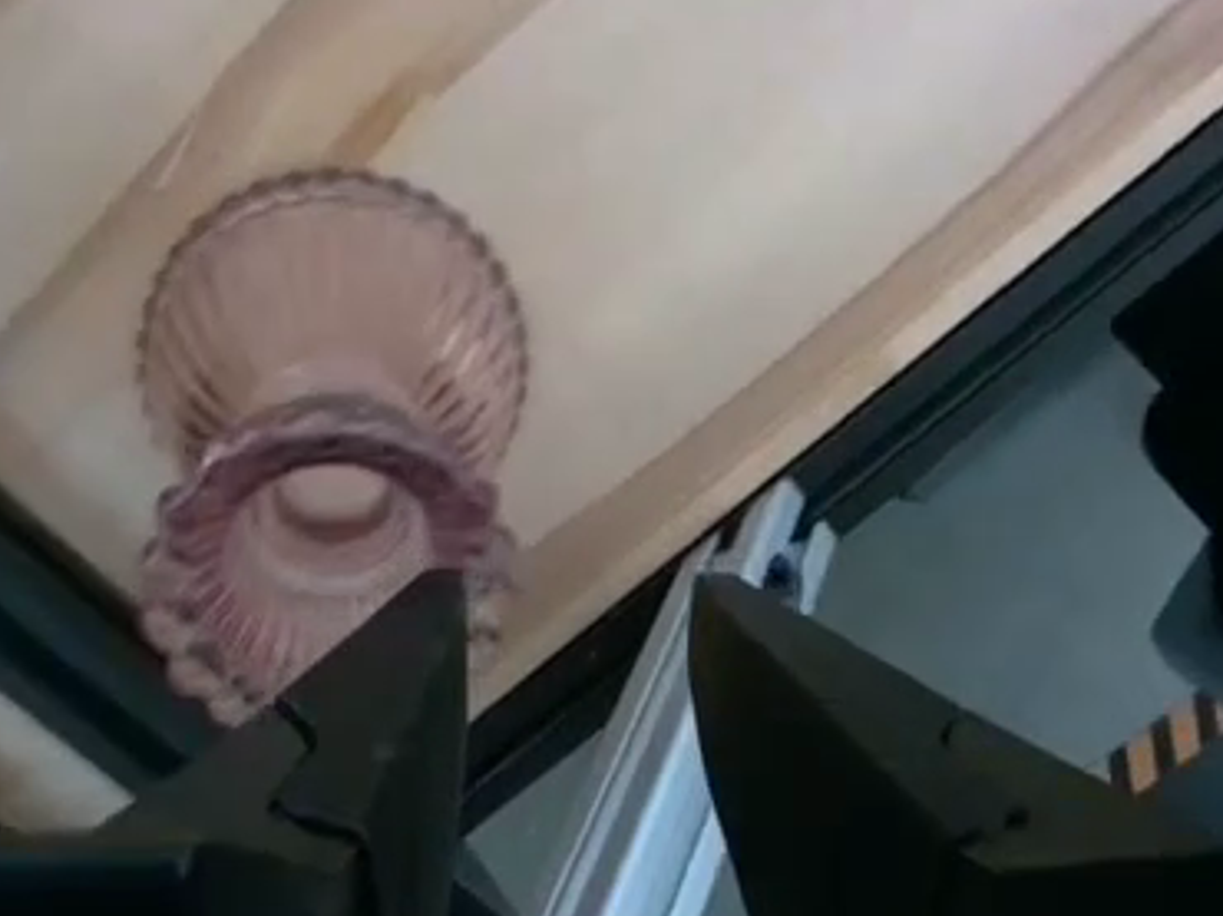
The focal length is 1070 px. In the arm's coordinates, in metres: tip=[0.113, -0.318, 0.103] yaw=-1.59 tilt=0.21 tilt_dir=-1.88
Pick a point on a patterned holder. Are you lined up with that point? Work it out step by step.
Patterned holder: at (332, 338)
Spot straight below the gripper: (432, 313)
Error right in the image ≈ -0.019 m
Error up in the image ≈ -0.003 m
Image right, in the arm's axes = (cos(yaw), sin(yaw)) = (cos(-1.59), sin(-1.59)) = (-0.019, -1.000)
Image up, in the arm's axes = (-sin(yaw), cos(yaw)) = (1.000, -0.019)
Move = error right × image right + error up × image up = -0.019 × (-0.019, -1.000) + (-0.003) × (1.000, -0.019) = (-0.003, 0.019) m
New position = tip + move = (0.113, -0.318) + (-0.003, 0.019) = (0.110, -0.299) m
Length of the move = √((-0.003)² + 0.019²) = 0.019 m
Lined up (within 0.02 m)? 0.019 < 0.02, so yes
